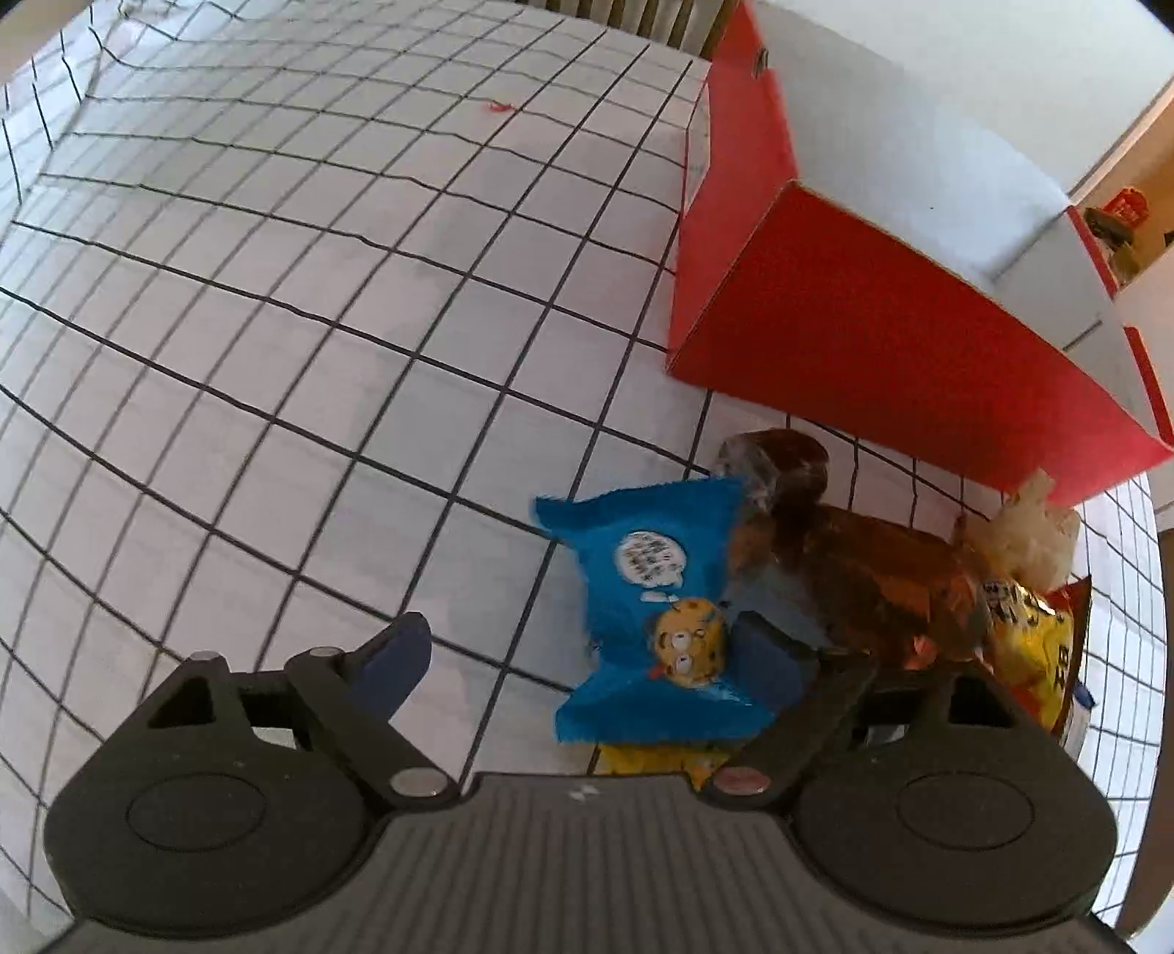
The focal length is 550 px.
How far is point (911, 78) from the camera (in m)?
0.212
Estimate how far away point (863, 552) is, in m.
0.155
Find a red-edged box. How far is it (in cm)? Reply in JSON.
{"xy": [882, 276], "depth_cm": 13.8}
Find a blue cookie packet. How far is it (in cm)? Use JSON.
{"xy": [650, 548], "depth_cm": 15.7}
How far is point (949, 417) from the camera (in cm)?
19.3
